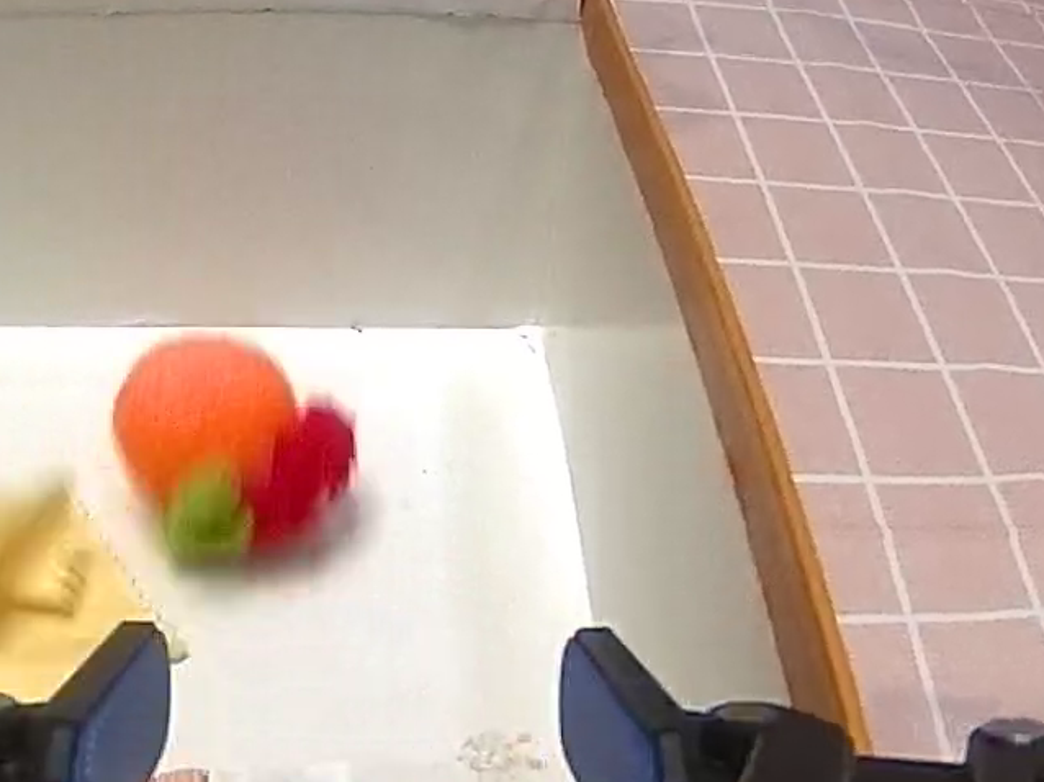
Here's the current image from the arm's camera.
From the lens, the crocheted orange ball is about 26.3 centimeters away.
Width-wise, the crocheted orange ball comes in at 4.1 centimeters.
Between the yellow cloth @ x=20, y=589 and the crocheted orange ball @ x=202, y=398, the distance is 5.8 centimeters.
